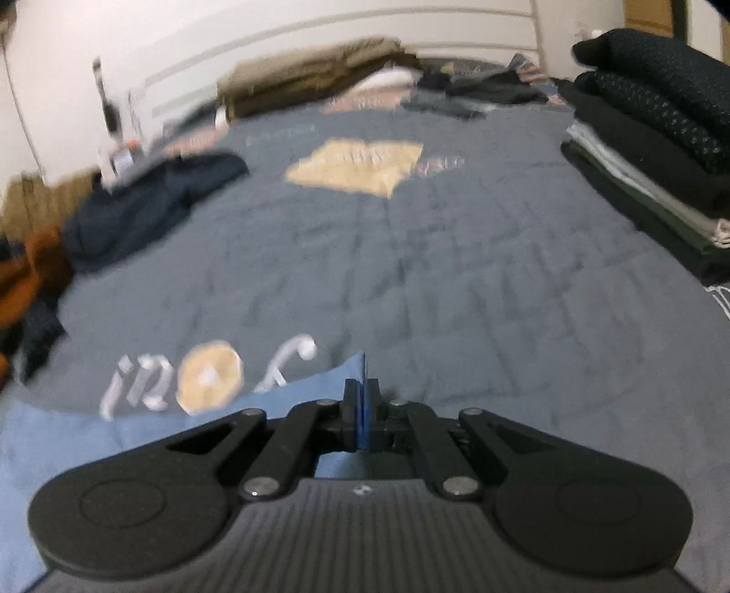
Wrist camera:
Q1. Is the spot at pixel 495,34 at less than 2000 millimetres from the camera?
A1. Yes

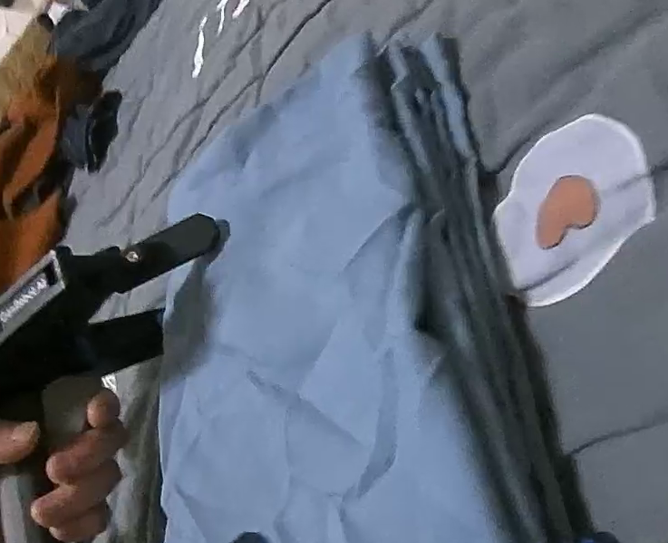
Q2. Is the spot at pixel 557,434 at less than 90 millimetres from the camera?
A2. No

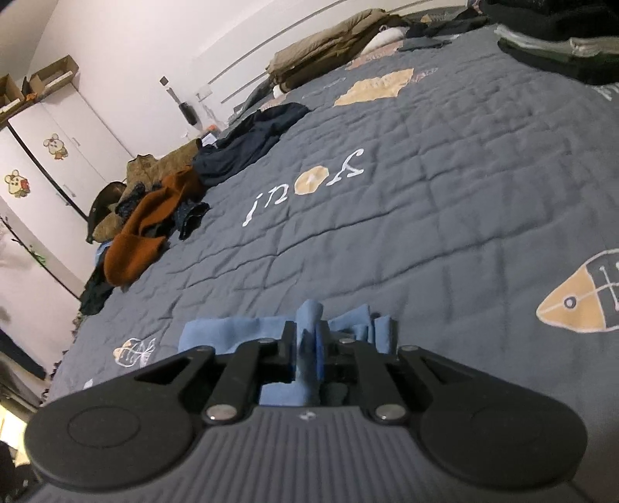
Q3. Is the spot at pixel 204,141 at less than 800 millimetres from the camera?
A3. No

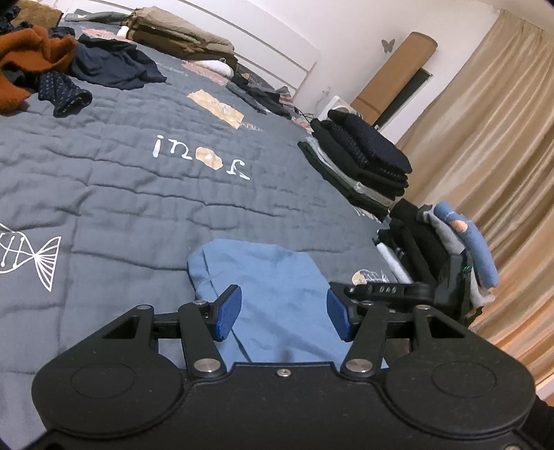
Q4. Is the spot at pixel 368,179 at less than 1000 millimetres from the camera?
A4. Yes

